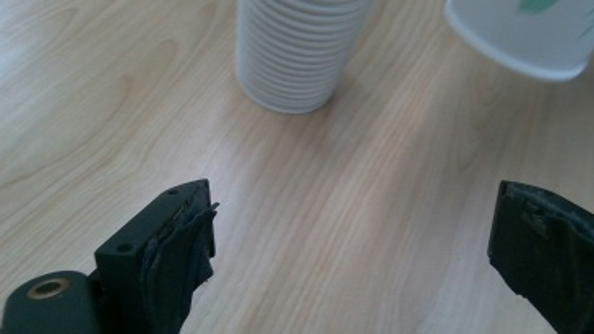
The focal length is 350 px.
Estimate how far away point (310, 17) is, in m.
0.172
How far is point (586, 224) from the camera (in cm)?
6.9
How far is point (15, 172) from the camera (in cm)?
18.3
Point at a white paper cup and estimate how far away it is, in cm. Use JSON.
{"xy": [297, 34], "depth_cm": 18.2}
